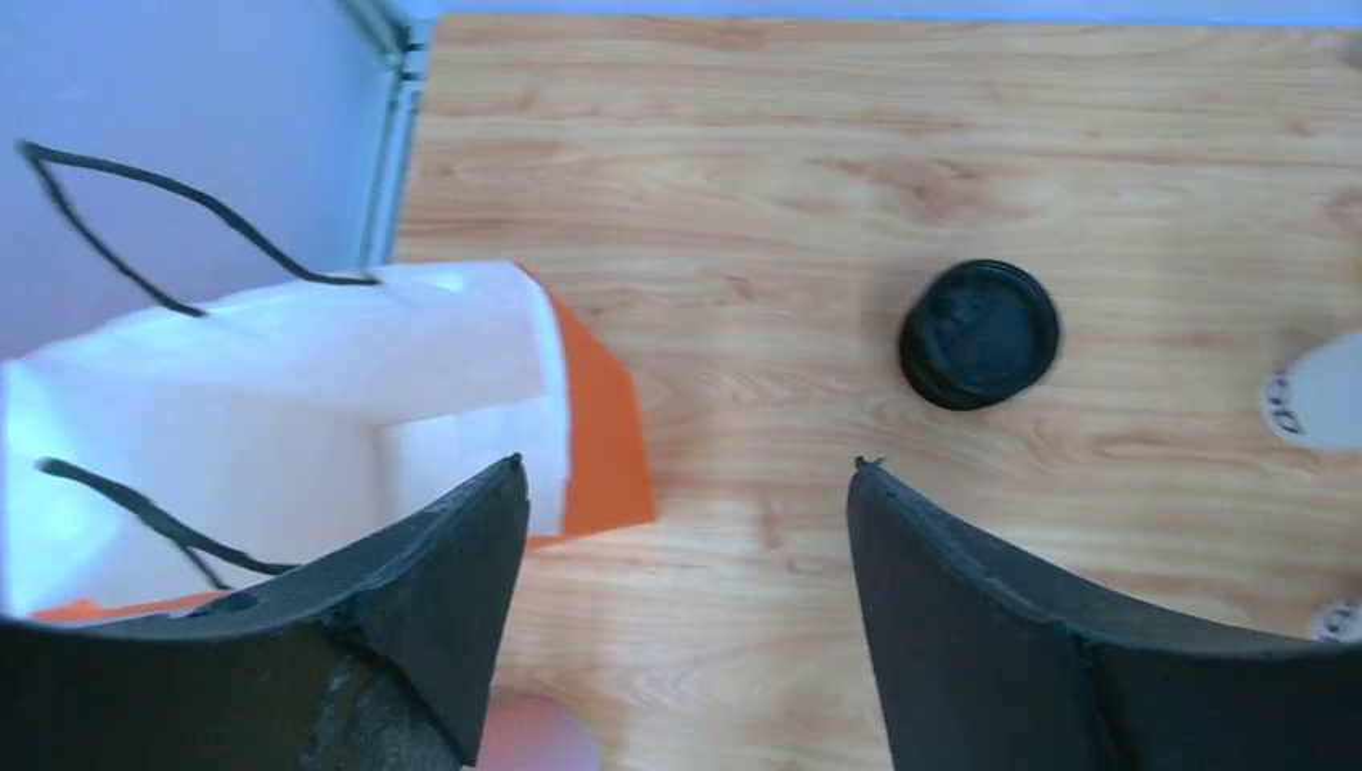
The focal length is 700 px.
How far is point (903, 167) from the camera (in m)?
0.547
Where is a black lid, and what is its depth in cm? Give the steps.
Location: (980, 325)
Edge pixels: (904, 374), (1048, 295)
Span in the image = √((1048 - 904)² + (374 - 295)²) = 164 px
Real span ≈ 10.2 cm
Distance from the camera = focal length × real span / span in the image = 700 × 10.2 / 164 = 43.5 cm
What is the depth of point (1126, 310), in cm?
50.9
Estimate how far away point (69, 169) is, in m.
0.375
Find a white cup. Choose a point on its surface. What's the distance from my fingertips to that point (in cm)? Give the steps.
Where the fingertips would meet: pixel (686, 474), depth ≈ 14.9 cm
White cup: pixel (1313, 389), depth ≈ 43.5 cm
Forward = object depth - fingertip depth = 43.5 - 14.9 = 28.6 cm
Right of the fingertips ≈ 39.4 cm
Down from the fingertips ≈ -1.9 cm
Total distance = √(forward² + right² + down²) = √(28.6² + 39.4² + (-1.9)²) = 48.7 cm
